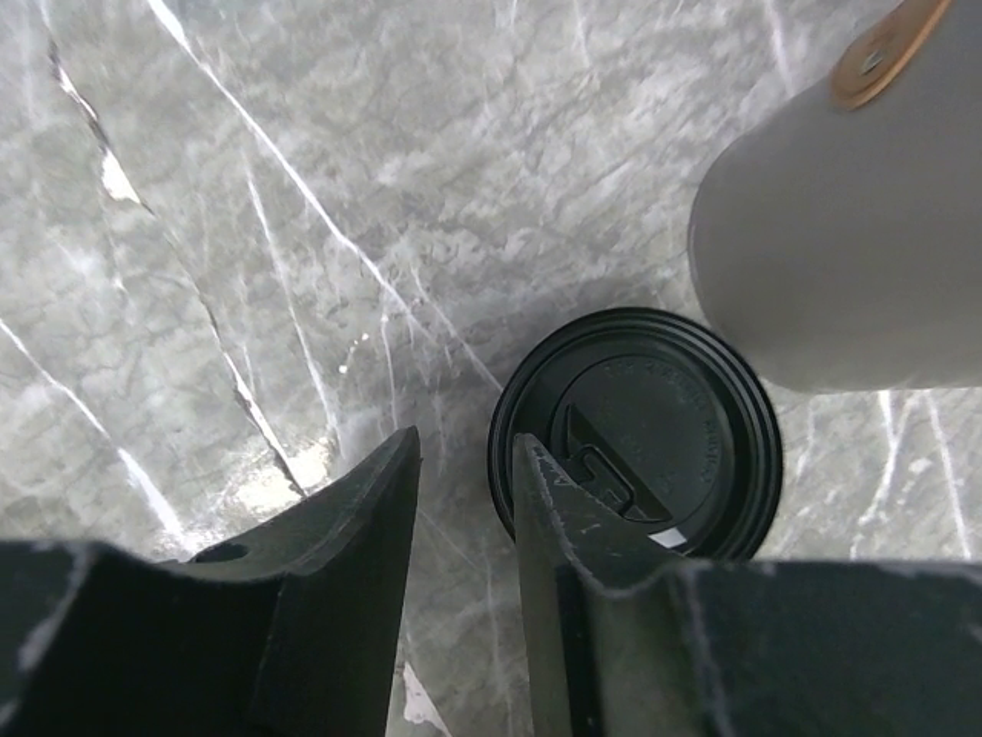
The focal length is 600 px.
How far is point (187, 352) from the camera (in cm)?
19.1
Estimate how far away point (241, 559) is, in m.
0.07
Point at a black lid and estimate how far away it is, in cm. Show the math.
Position in the image: (649, 410)
Edges: (494, 413), (780, 444)
Apparent size = √((780 - 494)² + (444 - 413)²) = 288 px
Real size ≈ 9.1 cm
Depth = focal length · real size / apparent size = 600 · 9.1 / 288 = 19.0 cm
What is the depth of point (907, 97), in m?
0.12
